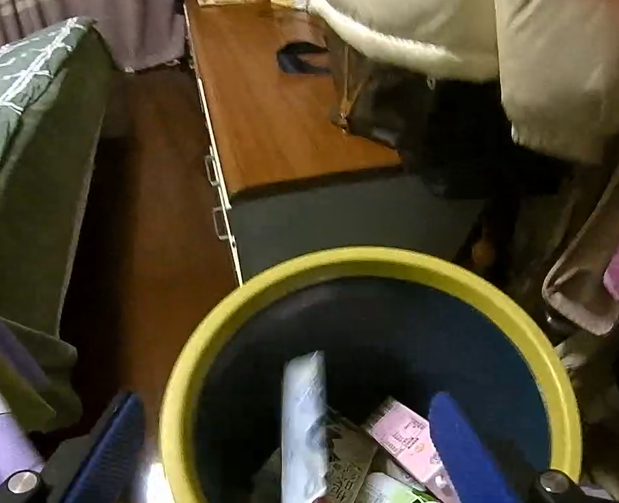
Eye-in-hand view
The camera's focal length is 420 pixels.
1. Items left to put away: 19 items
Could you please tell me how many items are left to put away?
There are 19 items left to put away.
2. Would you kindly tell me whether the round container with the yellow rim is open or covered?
The round container is open at the top.
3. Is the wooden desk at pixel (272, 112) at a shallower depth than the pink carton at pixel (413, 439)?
no
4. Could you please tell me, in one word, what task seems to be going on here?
Tidying
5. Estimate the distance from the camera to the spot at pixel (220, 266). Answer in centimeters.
123
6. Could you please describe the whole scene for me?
A dark, round bin with a yellow rim stands in the foreground, with a pink box and other bits of packaging inside, and a blurry pale item at its centre. Behind it is a piece of furniture with a brown wood top and metal handles, with a dark bag and pale padded fabric on the right. A green covering hangs on the left beside a reddish-brown floor, and blue gripper fingers show at the bottom.
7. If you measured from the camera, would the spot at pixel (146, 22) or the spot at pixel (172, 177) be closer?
spot at pixel (172, 177)
